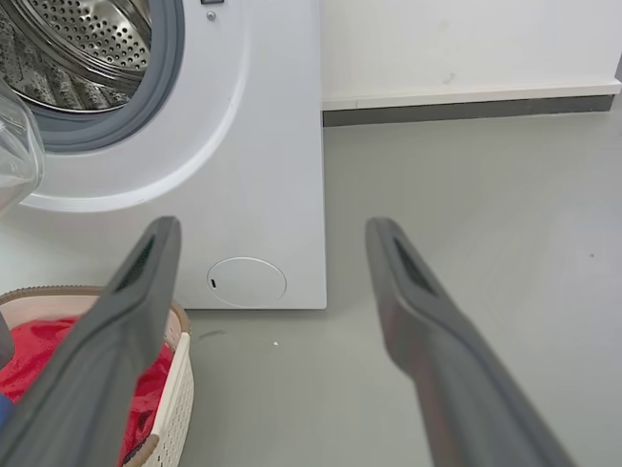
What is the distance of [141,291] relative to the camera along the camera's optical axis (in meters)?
0.088

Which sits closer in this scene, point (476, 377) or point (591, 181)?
point (476, 377)

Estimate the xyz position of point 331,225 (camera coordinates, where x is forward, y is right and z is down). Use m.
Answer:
(0.902, 0.037, -0.018)

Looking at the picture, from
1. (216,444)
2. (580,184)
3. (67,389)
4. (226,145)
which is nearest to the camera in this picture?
(67,389)

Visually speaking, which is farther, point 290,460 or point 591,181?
point 591,181

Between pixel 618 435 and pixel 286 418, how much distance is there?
0.402 m

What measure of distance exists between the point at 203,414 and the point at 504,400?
0.622m

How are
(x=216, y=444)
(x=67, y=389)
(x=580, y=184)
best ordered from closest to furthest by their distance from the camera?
(x=67, y=389) → (x=216, y=444) → (x=580, y=184)

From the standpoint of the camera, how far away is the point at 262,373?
2.215 ft

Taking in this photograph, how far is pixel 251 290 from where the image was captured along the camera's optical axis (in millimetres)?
687

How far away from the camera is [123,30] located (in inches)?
31.72

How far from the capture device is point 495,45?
40.79 inches

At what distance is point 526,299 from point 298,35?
553 millimetres

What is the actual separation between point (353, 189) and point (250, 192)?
0.454 metres

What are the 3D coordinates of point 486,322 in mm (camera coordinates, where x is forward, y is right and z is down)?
(720, 253, 128)

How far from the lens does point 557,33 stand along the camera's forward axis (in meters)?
1.025

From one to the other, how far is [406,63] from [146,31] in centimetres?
57.3

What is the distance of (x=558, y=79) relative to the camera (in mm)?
1093

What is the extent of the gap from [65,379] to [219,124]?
0.472m

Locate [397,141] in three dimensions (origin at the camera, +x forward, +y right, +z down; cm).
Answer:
(111.1, 19.9, -21.8)

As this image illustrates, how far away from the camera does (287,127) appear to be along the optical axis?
0.501 metres

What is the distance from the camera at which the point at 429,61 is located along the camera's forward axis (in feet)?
3.469
